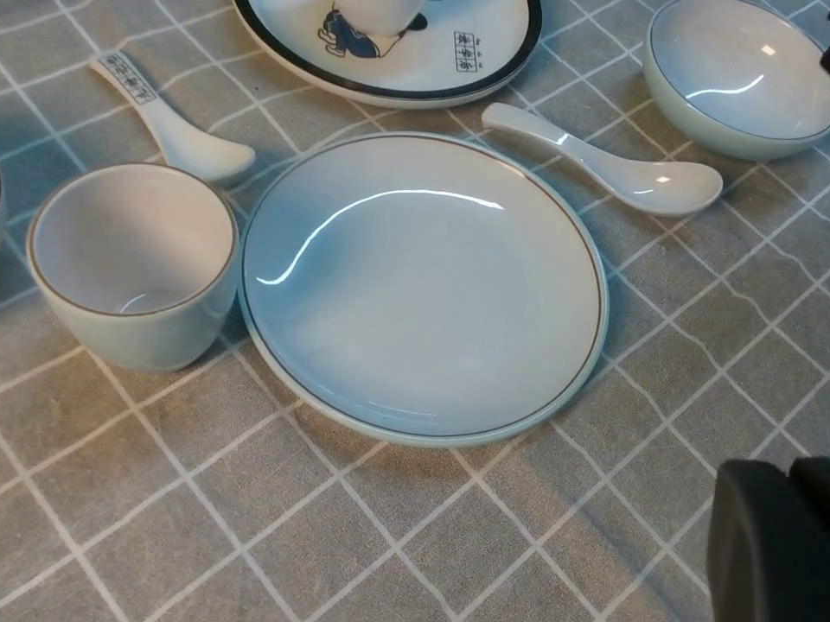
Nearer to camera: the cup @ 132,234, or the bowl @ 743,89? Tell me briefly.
The cup, it seems.
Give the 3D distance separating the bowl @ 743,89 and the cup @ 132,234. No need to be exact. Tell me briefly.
Around 404 mm, point to point.
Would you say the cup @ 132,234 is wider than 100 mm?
No
